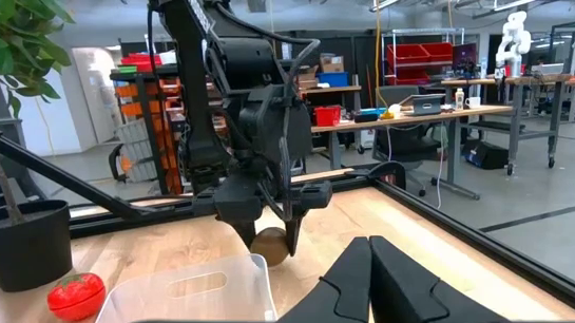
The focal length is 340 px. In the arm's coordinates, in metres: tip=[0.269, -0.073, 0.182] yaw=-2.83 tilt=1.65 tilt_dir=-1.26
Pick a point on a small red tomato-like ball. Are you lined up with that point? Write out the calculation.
Small red tomato-like ball: at (75, 299)
Going straight down, the gripper lands: below the picture
Error right in the picture ~ -0.315 m
Error up in the picture ~ 0.229 m
Picture right, in the arm's axes = (cos(yaw), sin(yaw)) = (cos(-2.83), sin(-2.83)) = (-0.952, -0.307)
Picture up, in the arm's axes = (-sin(yaw), cos(yaw)) = (0.307, -0.952)
Move = error right * picture right + error up * picture up = -0.315 * (-0.952, -0.307) + 0.229 * (0.307, -0.952) = (0.370, -0.121) m
Target = tip + move = (0.269, -0.073) + (0.370, -0.121) = (0.639, -0.194) m
Distance to move = sqrt(0.370**2 + (-0.121)**2) = 0.389 m
Lined up (within 0.02 m)? 0.389 >= 0.02, so no
